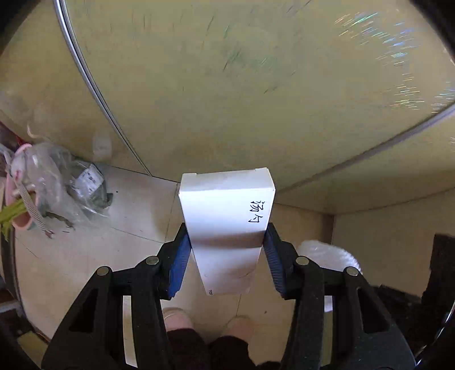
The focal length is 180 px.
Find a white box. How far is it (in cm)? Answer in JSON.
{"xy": [226, 208], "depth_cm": 9.3}
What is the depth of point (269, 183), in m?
0.09
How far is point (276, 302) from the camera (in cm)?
50.9
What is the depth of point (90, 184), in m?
0.41
